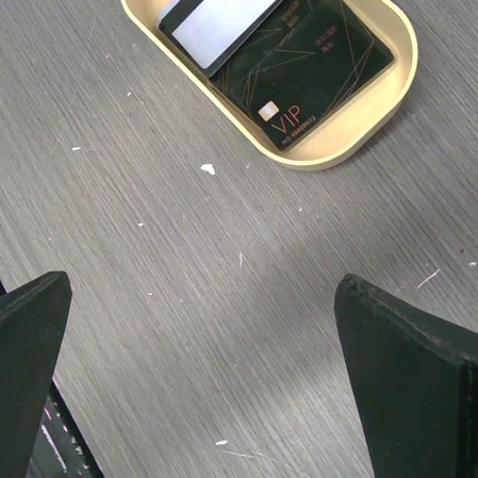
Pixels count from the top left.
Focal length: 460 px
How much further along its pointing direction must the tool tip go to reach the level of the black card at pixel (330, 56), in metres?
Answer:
About 0.174 metres.
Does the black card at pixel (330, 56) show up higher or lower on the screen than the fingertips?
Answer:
Higher.
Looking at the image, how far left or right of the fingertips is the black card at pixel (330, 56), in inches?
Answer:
Right by 3.1 inches.
